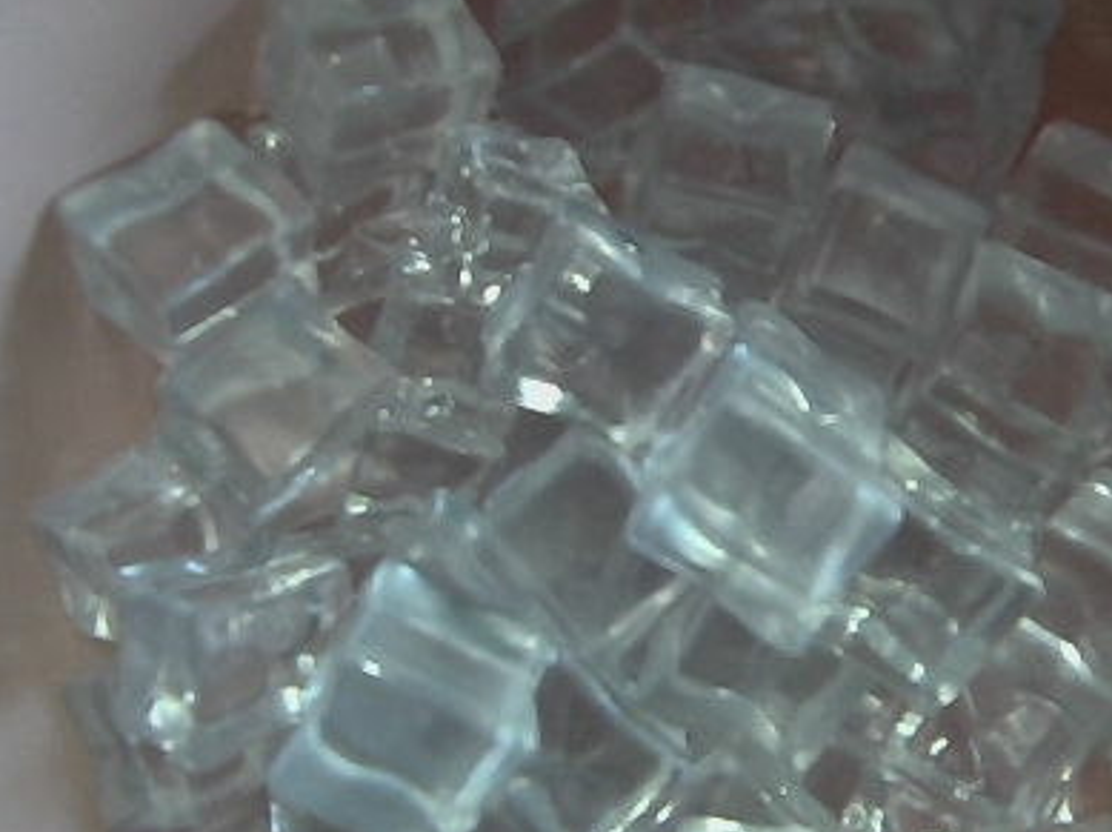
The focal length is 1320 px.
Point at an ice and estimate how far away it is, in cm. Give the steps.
Position in the image: (181, 233)
Opposite edges: (86, 292), (284, 178)
Size in pixels = √((284 − 86)² + (292 − 178)²) = 228 px
True size ≈ 2.9 cm
Depth = focal length × true size / size in pixels = 1320 × 2.9 / 228 = 16.8 cm
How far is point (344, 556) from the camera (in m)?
0.172
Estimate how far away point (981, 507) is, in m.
0.166
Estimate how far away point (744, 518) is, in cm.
13.8
